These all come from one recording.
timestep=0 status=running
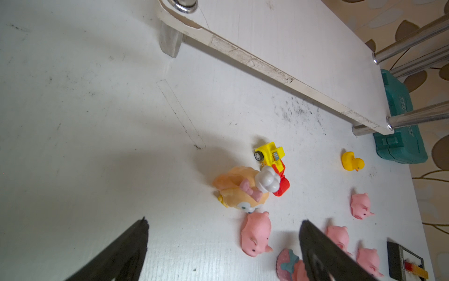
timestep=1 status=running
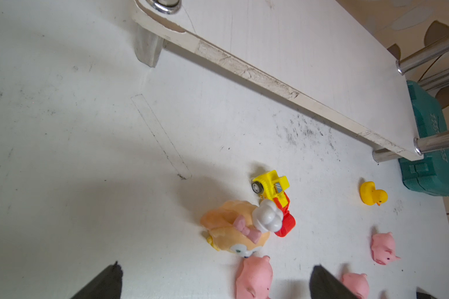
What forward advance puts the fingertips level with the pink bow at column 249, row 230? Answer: ~4.6 cm
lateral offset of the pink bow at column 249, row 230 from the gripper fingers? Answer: 2.4 cm to the right
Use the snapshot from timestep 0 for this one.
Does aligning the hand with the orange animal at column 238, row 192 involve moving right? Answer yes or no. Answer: yes
